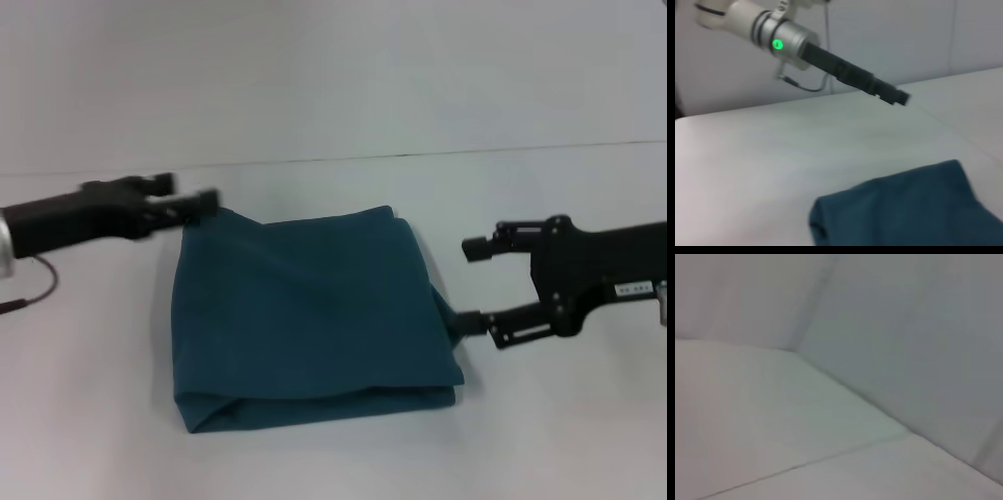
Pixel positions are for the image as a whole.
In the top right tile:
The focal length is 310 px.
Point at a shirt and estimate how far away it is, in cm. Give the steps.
Pixel: (905, 210)
Edges: (815, 203), (980, 203)
Apparent size = 980 - 815 = 165 px
True size ~ 25.1 cm
Depth = focal length * true size / apparent size = 310 * 25.1 / 165 = 47.2 cm
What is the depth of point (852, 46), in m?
0.868
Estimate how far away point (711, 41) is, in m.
0.764
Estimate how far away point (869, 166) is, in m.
0.575
